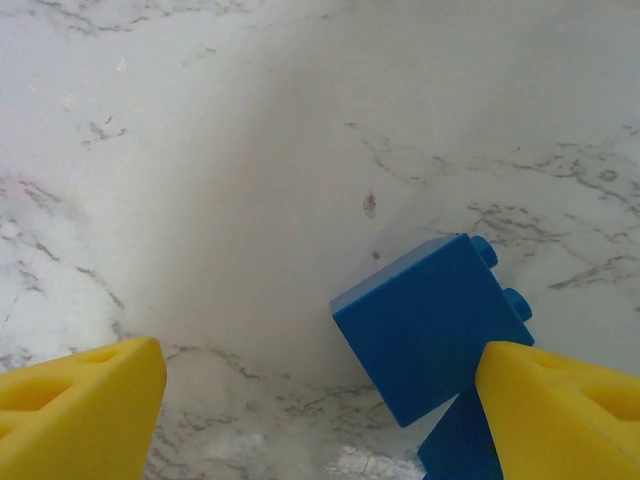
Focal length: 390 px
Quick one: depth of the blue brick at [430, 336] (mm)? Tell me briefly.
=> I'd estimate 95mm.
Determine whether the surface at [450, 211] or the surface at [75, 399] is closer to the camera. Tell me briefly.
=> The surface at [75, 399] is the nearer one.
Which is the more faraway one, the surface at [520, 438] or the surface at [627, 222]? Tell me briefly.
=> Probably the surface at [627, 222].
What's the distance between the blue brick at [430, 336] and the surface at [523, 181] (mm)? Tell me briefly.
=> 66mm or so.
i need the depth for the surface at [523, 181]
I need it in mm. Tell me briefly.
=> Roughly 127mm.
If I'm looking through this camera, how far away is the marble table at [250, 150] (mm)? Tell me briefly.
=> I'd estimate 128mm.
